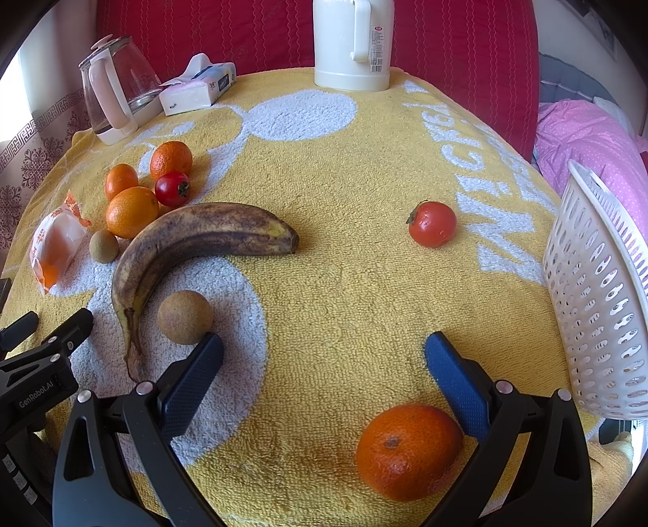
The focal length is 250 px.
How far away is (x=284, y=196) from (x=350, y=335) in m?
0.103

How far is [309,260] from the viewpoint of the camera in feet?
0.444

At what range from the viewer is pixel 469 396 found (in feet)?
0.215

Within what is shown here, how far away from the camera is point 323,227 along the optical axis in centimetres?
14.8

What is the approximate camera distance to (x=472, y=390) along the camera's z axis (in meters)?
0.065

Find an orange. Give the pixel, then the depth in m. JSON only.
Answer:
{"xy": [409, 450], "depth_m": 0.060}

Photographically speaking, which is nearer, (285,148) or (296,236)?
(296,236)

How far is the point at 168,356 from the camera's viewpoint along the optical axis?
0.104 metres

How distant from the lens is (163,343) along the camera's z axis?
4.25 inches

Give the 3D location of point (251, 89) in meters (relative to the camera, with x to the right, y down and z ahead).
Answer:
(-0.113, -0.287, 0.322)

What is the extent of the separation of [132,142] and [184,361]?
1.166 feet

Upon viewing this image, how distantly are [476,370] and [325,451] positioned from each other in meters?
0.068

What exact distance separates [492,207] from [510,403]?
158 mm

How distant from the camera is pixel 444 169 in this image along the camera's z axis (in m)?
0.183

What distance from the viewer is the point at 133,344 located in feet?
0.324

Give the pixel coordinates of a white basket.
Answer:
(599, 304)

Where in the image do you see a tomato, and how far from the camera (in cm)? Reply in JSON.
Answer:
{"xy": [431, 224], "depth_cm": 12.5}

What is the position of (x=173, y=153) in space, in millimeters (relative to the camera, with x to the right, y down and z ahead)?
(-119, -90, 161)

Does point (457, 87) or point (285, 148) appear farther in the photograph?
point (457, 87)

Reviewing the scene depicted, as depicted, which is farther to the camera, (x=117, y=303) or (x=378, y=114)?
(x=378, y=114)
